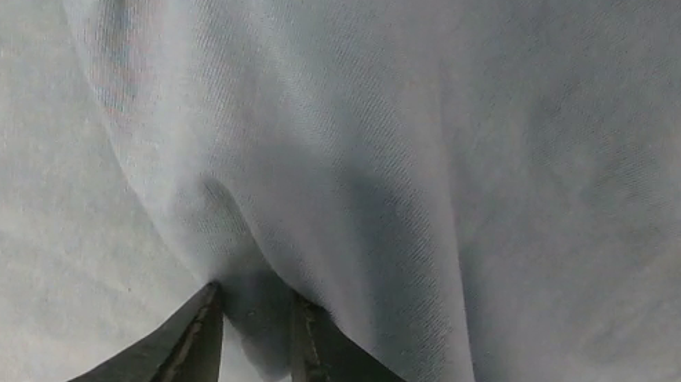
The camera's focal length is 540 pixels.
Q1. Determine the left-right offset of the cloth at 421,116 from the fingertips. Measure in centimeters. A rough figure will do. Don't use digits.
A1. Right by four centimetres.

